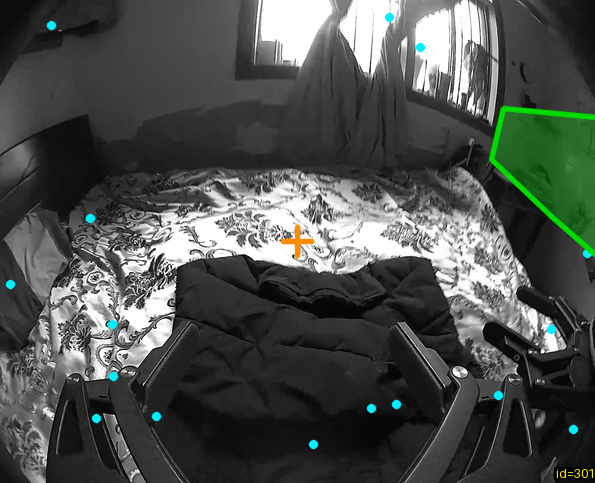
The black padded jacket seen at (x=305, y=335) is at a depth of 30.3 cm.
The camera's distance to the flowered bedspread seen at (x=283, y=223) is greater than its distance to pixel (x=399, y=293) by 20.9 cm.
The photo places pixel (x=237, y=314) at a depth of 30.8 cm.
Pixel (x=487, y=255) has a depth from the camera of 69.1 cm.
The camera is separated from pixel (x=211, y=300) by 31.4 cm.
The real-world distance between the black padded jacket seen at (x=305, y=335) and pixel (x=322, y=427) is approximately 13.0 cm.
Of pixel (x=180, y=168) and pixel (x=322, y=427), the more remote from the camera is pixel (x=180, y=168).
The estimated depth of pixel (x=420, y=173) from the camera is 108.2 cm.
